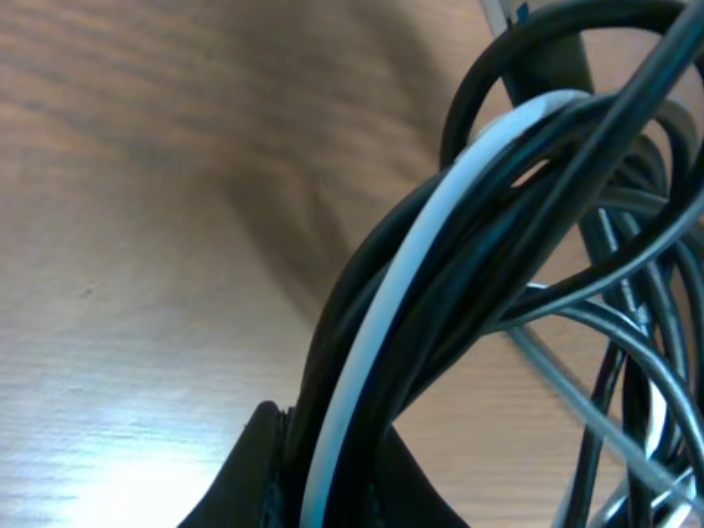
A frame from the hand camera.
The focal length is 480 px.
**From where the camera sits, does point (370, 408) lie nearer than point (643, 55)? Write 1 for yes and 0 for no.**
1

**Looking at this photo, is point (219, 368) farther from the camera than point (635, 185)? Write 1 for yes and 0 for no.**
1

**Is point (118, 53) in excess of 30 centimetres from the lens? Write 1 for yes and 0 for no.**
0

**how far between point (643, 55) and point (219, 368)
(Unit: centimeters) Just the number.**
31.1

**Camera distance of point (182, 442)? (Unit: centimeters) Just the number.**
19.9

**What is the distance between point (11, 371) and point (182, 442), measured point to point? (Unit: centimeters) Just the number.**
7.4

